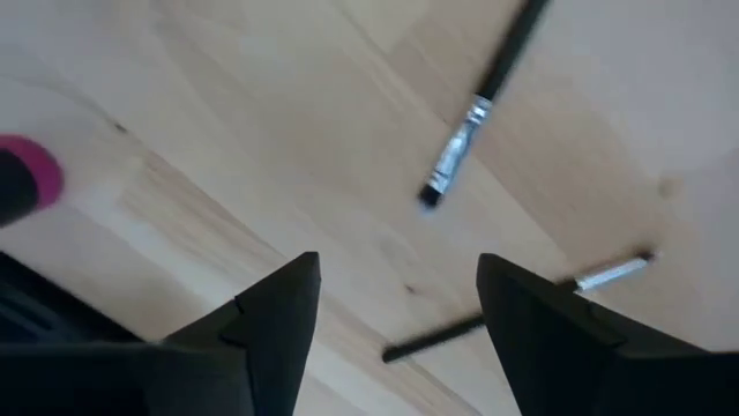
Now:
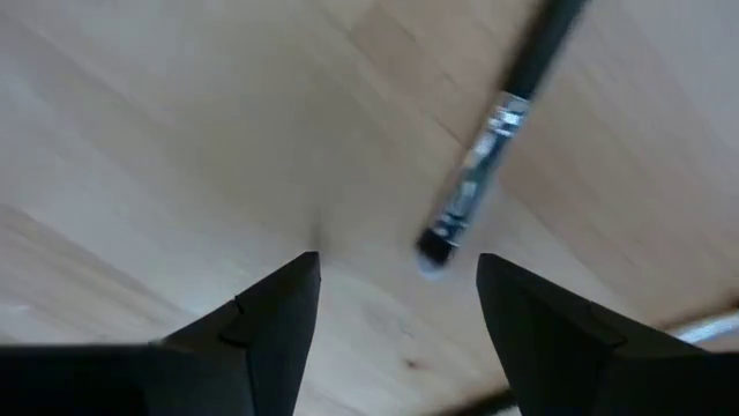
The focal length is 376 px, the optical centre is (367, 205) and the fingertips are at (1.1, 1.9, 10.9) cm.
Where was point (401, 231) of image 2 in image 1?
[405, 183]
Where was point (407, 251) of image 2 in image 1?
[410, 198]
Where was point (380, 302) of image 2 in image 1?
[389, 236]
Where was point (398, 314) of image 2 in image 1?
[403, 247]
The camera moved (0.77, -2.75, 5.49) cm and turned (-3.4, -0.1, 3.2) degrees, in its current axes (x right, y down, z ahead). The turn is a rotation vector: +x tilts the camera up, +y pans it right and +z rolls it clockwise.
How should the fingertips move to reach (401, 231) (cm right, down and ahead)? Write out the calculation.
In image 1: (405, 183)
Lens distortion: small
With the camera's turn undone = (405, 183) rotated by (3.4, 0.1, -3.2) degrees = (404, 158)
Disparity in y = 158 - 231 = -73 px
Pixels from centre = 158 - 205 = -47 px
Depth = (focal length * move down - pixels from centre * move ahead) / disparity = (376 * (-2.75) - (-47) * 5.49) / (-73) = (-1034 - (-258.03)) / (-73) = -775.97 / (-73) = 10.6 cm
Right of the camera = (x - centre x) * depth / focal length = (401 - 367) * 10.6 / 376 = 1.0 cm
Down from the camera = (y - centre y) * depth / focal length = (231 - 205) * 10.6 / 376 = 0.7 cm
Offset = (right, down, depth) - fingertips = (1.0, 0.7, 10.6) - (1.1, 1.9, 10.9) = (-0.1, -1.2, -0.3) cm
If I closed now, would that point be between the fingertips? maybe
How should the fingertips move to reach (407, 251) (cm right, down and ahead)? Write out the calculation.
In image 1: (410, 198)
Lens distortion: small
With the camera's turn undone = (410, 198) rotated by (3.4, 0.1, -3.2) degrees = (410, 173)
Disparity in y = 173 - 251 = -78 px
Pixels from centre = 173 - 205 = -32 px
Depth = (focal length * move down - pixels from centre * move ahead) / disparity = (376 * (-2.75) - (-32) * 5.49) / (-78) = (-1034 - (-175.68)) / (-78) = -858.32 / (-78) = 11.0 cm
Right of the camera = (x - centre x) * depth / focal length = (407 - 367) * 11.0 / 376 = 1.2 cm
Down from the camera = (y - centre y) * depth / focal length = (251 - 205) * 11.0 / 376 = 1.3 cm
Offset = (right, down, depth) - fingertips = (1.2, 1.3, 11.0) - (1.1, 1.9, 10.9) = (0.1, -0.6, 0.1) cm
If I closed now, would that point be between the fingertips? yes
